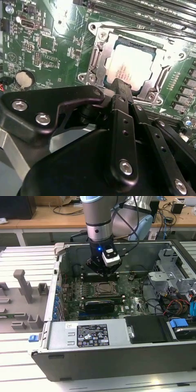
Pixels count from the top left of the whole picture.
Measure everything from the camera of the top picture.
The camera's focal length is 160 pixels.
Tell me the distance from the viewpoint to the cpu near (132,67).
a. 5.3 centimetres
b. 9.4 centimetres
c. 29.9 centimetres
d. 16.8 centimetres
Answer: d. 16.8 centimetres
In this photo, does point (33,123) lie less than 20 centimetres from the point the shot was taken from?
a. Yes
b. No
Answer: a. Yes
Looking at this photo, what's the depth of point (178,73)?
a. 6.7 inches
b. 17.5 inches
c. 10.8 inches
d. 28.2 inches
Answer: a. 6.7 inches
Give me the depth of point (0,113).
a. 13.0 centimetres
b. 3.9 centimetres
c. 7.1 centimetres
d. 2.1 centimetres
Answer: c. 7.1 centimetres
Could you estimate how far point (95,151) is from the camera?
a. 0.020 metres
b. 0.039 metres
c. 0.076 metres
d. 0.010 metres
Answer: c. 0.076 metres
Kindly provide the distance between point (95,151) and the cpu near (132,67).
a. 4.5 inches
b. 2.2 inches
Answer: a. 4.5 inches
